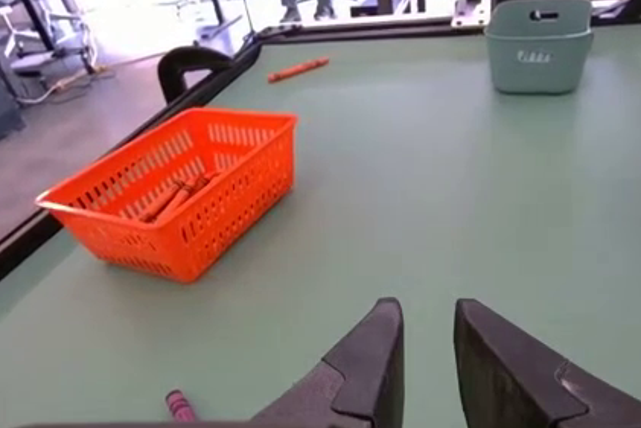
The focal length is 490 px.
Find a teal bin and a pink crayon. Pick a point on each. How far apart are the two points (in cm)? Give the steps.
Teal bin: at (527, 51), depth ≈ 51.1 cm
Pink crayon: at (180, 407), depth ≈ 25.5 cm
Offset across the image ≈ 38.1 cm
Depth offset = 51.1 − 25.5 = 25.6 cm
Total distance = √(offset across the image² + depth offset²) = √(38.1² + 25.6²) = 45.9 cm
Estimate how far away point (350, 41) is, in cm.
79.0
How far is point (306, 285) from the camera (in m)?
0.33
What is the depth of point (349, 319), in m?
0.30
